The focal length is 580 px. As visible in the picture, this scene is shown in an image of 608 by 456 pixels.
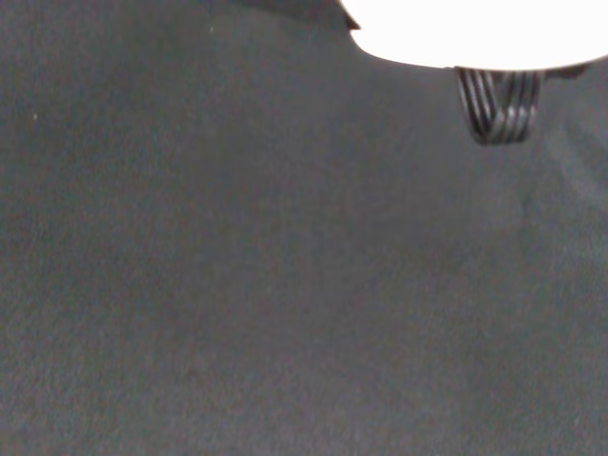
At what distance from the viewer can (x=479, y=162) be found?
9.01 inches

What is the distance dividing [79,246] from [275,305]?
0.078 meters

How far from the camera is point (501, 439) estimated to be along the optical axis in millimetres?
216

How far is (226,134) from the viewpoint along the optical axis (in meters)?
0.229

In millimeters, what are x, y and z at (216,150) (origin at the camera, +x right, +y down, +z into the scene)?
(-36, -31, 228)

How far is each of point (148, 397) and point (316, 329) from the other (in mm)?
67

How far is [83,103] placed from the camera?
0.752ft

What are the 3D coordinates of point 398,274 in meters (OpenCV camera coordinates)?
(0.035, 0.017, 0.223)

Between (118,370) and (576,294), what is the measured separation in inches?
6.89

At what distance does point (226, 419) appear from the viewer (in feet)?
0.706

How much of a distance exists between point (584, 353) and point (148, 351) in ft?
0.537

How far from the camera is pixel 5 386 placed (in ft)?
0.706

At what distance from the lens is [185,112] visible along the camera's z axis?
22.9 cm

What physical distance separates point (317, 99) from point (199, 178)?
0.056m

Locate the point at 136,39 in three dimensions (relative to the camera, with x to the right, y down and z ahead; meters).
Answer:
(-0.068, -0.075, 0.233)

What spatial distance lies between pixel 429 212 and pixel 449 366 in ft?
0.193

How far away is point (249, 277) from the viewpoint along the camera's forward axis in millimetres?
222

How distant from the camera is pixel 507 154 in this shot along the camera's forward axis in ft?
0.753
